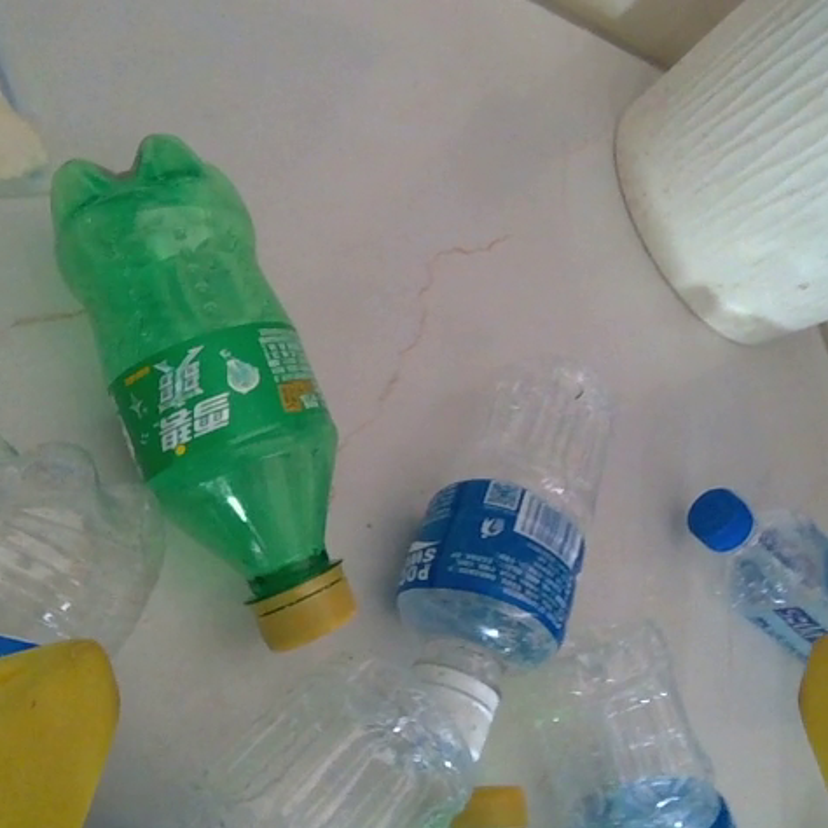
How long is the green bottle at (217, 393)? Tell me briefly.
It comes to about 5.9 inches.
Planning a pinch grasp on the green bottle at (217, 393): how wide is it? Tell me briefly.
Close to 2.2 inches.
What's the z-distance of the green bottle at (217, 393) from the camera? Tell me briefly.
The green bottle at (217, 393) sits about 7.5 inches away.
